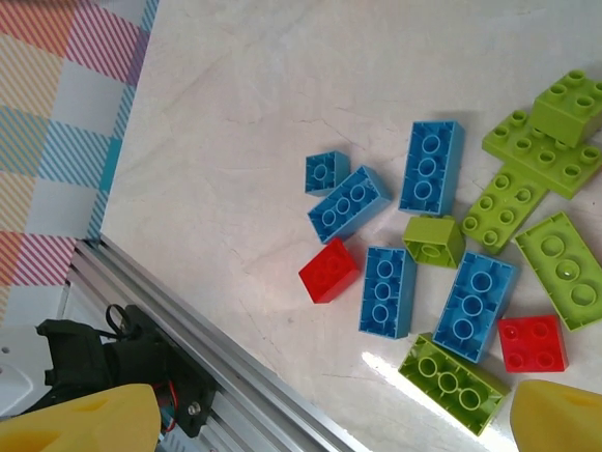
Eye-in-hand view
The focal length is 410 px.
<question>Would you say the red lego at pixel <533, 342> is to the left of my fingertips?
A. Yes B. No</question>
<answer>B</answer>
<question>If the gripper wants to line up with the lime green brick at pixel <463, 389>, which way should it move laterally?
A. left B. right</question>
<answer>B</answer>
